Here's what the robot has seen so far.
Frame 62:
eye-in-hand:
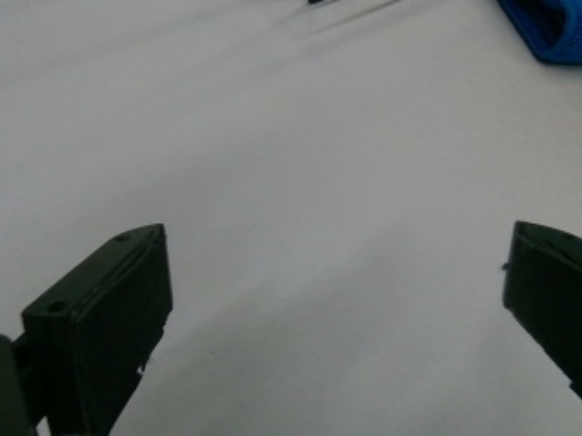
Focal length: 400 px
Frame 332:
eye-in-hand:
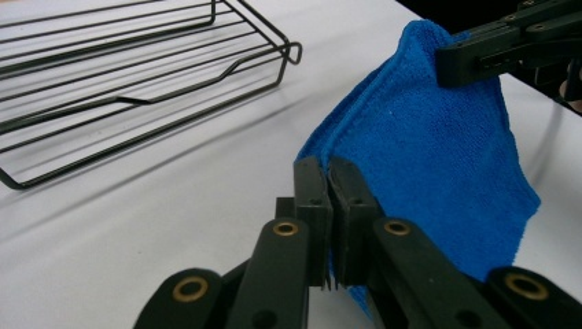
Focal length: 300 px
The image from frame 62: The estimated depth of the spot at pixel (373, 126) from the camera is 185 millimeters.
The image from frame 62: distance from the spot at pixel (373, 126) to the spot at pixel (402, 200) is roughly 43 millimeters
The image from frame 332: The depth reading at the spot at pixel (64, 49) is 241 millimeters.
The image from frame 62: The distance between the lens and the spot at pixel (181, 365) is 124 millimeters.
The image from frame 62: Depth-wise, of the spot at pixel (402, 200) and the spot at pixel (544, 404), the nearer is the spot at pixel (544, 404).
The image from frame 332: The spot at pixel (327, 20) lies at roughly 361 millimeters from the camera.
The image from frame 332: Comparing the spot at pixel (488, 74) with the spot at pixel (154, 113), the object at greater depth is the spot at pixel (154, 113).
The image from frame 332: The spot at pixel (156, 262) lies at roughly 163 millimeters from the camera.
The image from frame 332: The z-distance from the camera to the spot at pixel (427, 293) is 45 millimeters.
